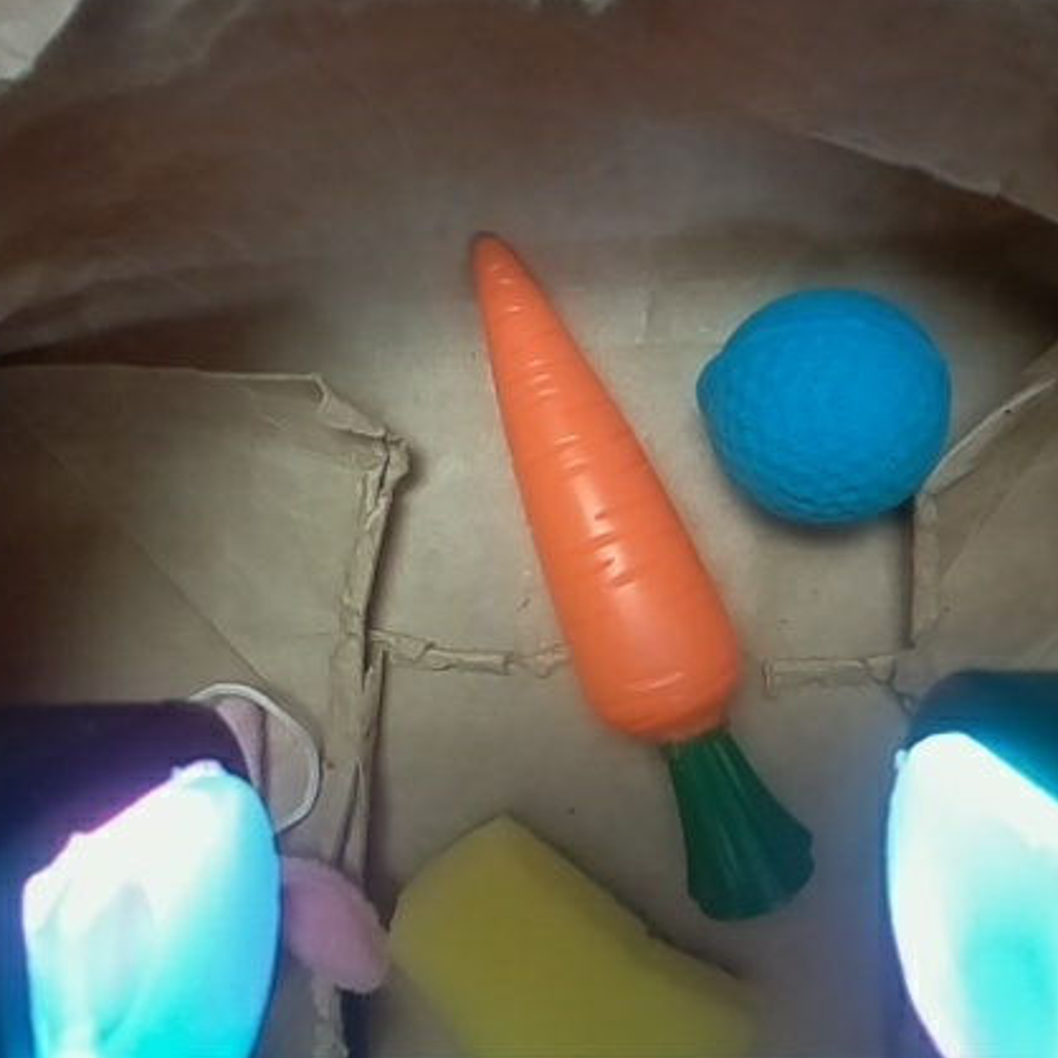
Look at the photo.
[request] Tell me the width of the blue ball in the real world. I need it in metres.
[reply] The blue ball: about 0.040 metres.
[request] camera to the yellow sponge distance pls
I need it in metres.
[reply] About 0.131 metres from the camera.
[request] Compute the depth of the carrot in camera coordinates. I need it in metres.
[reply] The depth is 0.145 metres.
